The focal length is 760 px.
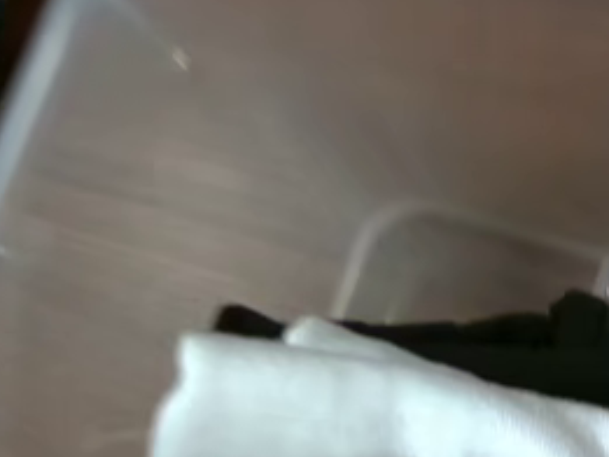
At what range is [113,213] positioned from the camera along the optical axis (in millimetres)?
138

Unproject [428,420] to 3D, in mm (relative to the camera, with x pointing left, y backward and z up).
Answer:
(-16, -100, -25)

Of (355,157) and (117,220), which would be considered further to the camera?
(355,157)

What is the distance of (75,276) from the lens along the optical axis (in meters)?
0.14

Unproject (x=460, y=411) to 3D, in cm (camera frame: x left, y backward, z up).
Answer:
(-2.0, -9.9, -2.4)

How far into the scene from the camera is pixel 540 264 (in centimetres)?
21.5

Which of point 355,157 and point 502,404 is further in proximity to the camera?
point 355,157

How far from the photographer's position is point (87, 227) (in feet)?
0.43

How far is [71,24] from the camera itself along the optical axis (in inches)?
4.49

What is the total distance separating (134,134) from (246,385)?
0.177 feet

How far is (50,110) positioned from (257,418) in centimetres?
5.6

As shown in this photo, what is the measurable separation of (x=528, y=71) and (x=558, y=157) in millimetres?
29

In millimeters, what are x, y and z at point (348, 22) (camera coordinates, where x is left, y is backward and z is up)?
(-9, -147, 40)

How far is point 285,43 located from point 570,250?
0.360 feet

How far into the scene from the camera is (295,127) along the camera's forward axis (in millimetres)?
181

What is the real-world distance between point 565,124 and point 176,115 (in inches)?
5.07

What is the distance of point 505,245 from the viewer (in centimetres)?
21.9

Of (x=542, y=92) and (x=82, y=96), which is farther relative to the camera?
(x=542, y=92)

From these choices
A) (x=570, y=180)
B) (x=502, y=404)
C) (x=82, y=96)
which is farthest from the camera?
(x=570, y=180)

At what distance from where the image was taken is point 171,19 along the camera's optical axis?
126 mm

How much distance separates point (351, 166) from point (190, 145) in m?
0.09

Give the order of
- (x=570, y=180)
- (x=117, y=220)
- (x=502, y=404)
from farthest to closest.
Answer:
(x=570, y=180), (x=117, y=220), (x=502, y=404)

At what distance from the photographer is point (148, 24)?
123 millimetres
